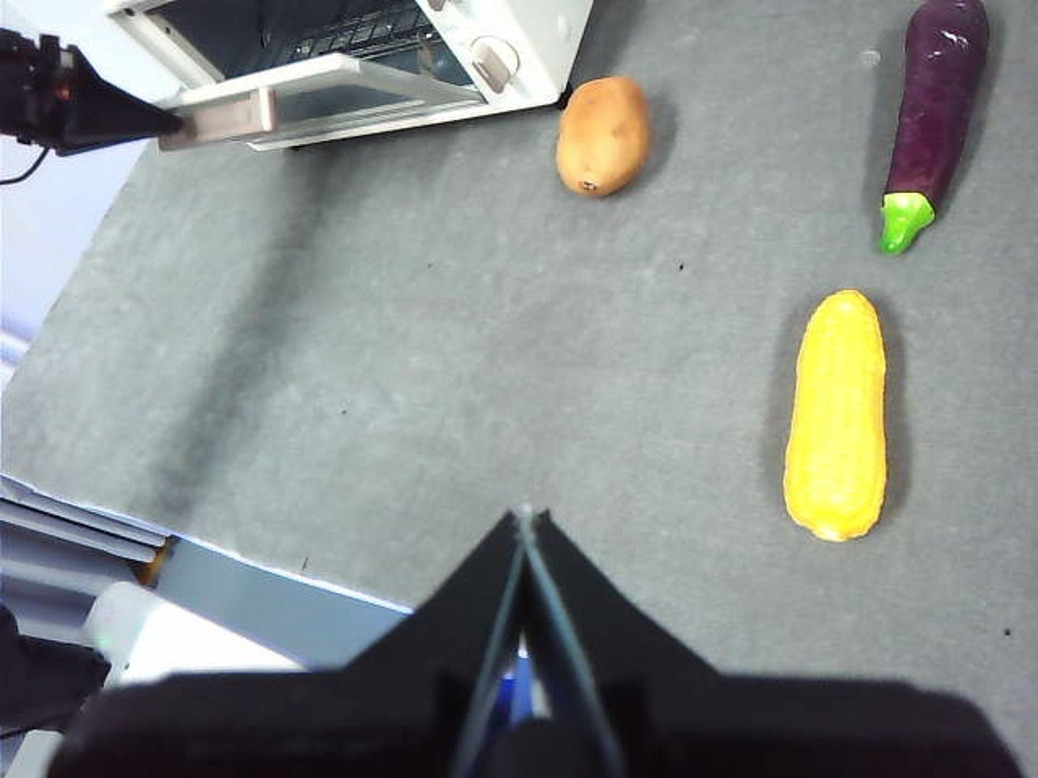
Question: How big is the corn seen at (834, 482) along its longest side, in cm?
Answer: 12.9

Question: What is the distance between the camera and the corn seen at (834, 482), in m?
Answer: 0.340

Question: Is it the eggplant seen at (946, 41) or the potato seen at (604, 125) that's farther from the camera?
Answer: potato

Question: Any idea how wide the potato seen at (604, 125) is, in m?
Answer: 0.060

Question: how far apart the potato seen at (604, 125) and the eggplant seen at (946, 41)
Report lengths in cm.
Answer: 19.9

